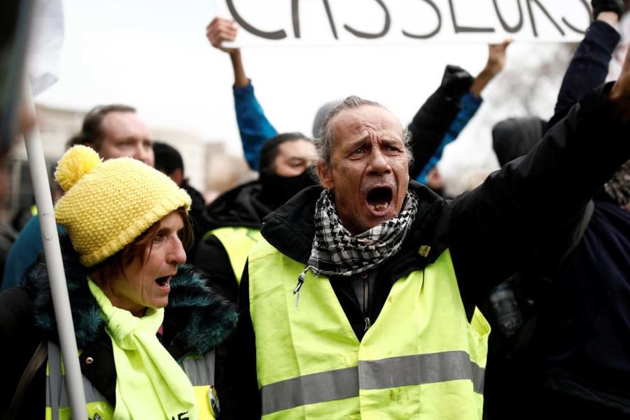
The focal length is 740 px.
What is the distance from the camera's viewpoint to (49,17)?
2.58 metres

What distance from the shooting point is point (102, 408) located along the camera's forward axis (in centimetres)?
208

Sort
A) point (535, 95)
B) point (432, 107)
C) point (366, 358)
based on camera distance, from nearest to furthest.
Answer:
point (366, 358) < point (432, 107) < point (535, 95)

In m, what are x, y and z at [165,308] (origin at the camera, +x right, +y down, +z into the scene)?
(-0.47, 0.31, 2.38)

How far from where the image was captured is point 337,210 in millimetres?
2391

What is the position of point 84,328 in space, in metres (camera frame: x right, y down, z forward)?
(-0.64, 0.33, 2.11)

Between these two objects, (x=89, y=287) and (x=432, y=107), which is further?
(x=432, y=107)

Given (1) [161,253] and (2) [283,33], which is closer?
(1) [161,253]

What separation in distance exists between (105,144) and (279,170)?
0.85 metres

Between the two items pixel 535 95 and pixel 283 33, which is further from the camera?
pixel 535 95

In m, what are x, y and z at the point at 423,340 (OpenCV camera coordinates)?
(0.30, 0.36, 2.03)

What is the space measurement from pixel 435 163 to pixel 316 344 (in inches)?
85.8

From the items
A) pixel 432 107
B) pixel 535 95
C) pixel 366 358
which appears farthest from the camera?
pixel 535 95

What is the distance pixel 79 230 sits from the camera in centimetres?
222

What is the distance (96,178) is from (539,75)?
31626 mm

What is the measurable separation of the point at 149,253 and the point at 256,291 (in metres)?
0.34

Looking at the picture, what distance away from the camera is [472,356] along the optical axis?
2119 millimetres

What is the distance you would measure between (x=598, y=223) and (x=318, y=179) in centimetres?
132

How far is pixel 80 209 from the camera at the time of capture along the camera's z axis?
7.29 feet

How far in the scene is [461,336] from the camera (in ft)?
6.74

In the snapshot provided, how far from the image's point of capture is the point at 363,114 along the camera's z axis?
2.35 meters

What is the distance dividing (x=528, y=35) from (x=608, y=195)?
1.09 metres

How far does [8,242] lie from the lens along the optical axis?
4.12 metres
